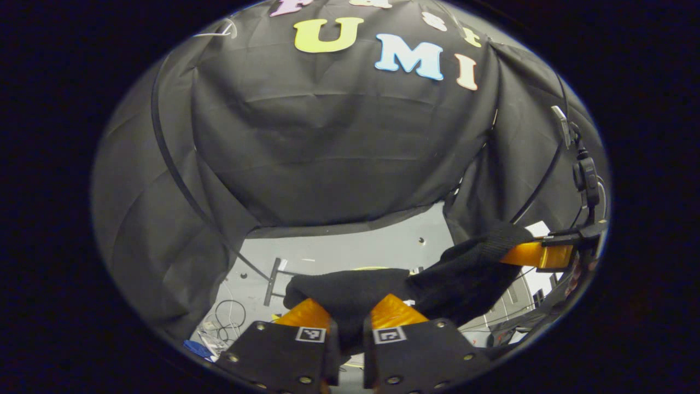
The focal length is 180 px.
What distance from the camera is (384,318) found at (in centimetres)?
8.3

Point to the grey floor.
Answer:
[350,249]
